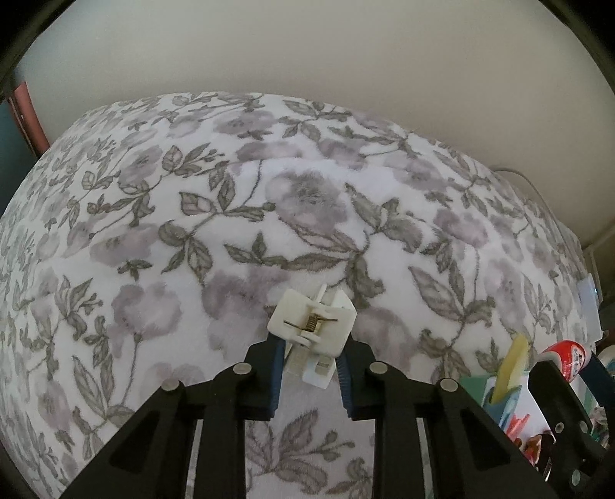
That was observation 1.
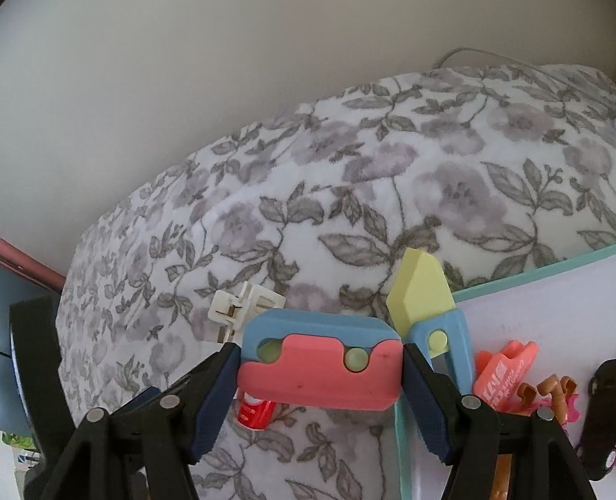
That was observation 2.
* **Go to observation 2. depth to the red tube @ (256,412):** 16.9 centimetres
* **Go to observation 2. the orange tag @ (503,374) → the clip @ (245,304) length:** 16.7 centimetres
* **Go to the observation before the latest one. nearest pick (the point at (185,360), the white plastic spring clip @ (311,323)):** the white plastic spring clip @ (311,323)
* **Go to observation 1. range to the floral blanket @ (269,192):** 19.5 centimetres
